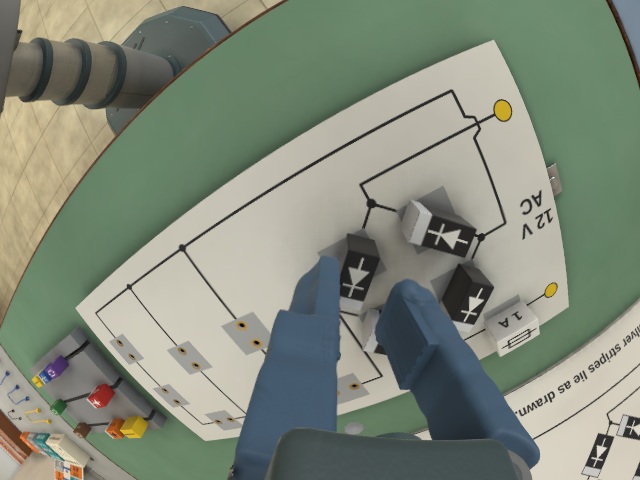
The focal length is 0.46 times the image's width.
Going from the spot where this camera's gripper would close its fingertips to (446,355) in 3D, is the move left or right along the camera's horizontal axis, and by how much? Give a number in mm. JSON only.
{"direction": "right", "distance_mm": 39}

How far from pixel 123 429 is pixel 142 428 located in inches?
1.17

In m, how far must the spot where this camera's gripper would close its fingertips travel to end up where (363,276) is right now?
0.020

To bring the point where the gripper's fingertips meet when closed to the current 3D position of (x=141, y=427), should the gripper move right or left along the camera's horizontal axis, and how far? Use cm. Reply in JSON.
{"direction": "left", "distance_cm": 23.8}

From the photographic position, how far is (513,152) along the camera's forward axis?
15.1 cm

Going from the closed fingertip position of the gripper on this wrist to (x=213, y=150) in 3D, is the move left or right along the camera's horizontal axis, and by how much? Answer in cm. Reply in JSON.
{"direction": "left", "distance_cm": 7.9}

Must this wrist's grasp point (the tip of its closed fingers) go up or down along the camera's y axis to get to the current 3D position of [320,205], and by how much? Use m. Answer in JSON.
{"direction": "up", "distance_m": 0.044}

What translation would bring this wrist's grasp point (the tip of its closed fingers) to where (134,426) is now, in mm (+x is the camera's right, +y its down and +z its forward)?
(-243, 214, 120)

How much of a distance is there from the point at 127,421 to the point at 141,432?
0.032m

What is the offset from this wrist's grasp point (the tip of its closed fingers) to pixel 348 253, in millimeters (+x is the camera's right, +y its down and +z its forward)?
(8, -17, 5)

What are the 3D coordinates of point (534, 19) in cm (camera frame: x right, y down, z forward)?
(15.6, -16.0, 12.9)

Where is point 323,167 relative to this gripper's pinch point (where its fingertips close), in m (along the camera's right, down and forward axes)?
(-0.005, -0.065, 0.016)

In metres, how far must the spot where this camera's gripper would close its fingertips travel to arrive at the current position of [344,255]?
0.022

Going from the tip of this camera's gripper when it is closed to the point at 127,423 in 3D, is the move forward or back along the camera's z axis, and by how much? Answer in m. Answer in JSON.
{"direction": "forward", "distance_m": 0.129}

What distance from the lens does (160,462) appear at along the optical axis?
0.386 meters

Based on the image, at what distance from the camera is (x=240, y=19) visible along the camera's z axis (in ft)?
2.539

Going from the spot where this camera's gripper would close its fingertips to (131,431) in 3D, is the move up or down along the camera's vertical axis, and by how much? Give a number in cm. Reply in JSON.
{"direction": "down", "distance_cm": 22.0}

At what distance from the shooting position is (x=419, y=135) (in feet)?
0.504

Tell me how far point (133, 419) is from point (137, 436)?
0.025m

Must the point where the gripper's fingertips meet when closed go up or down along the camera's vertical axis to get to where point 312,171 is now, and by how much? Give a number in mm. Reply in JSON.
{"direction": "up", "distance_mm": 63}
